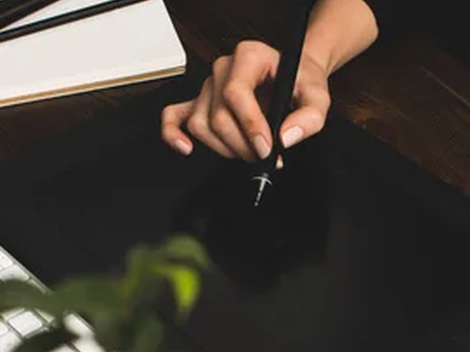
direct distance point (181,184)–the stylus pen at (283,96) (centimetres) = 8.7
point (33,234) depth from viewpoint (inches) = 39.8
